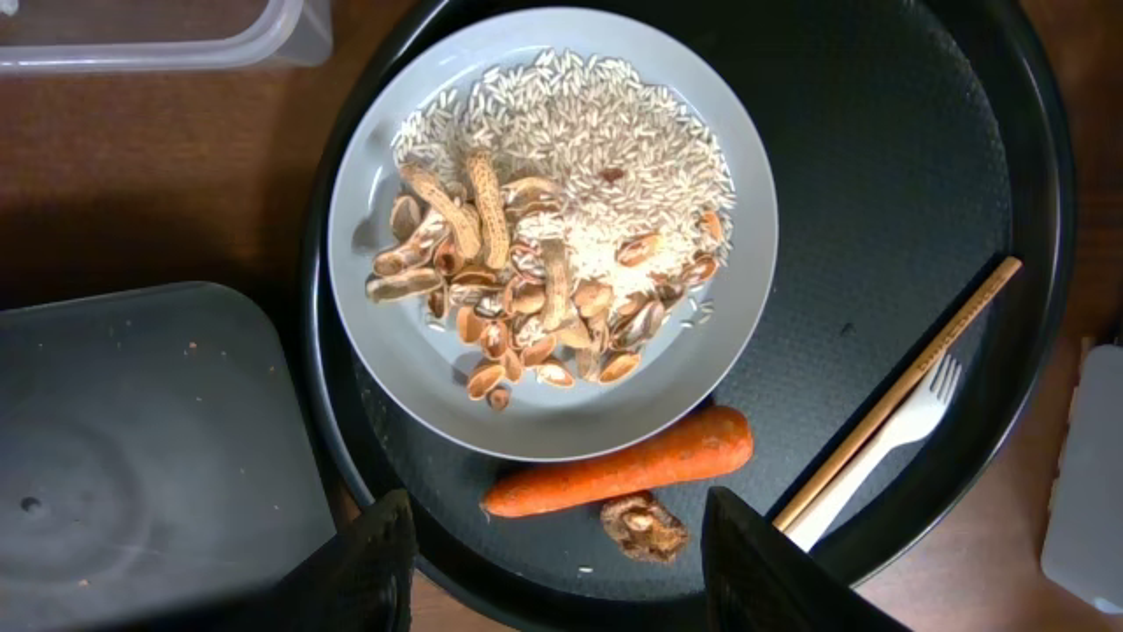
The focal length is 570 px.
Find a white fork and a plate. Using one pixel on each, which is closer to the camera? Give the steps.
White fork: pixel (915, 420), depth ≈ 30.1 cm
Plate: pixel (579, 422), depth ≈ 26.9 cm
Depths: 26.9 < 30.1
Answer: plate
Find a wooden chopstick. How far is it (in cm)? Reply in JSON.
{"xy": [1008, 269], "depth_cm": 29.1}
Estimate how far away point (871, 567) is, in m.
0.319
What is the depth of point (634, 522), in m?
0.279
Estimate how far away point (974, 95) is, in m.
0.267
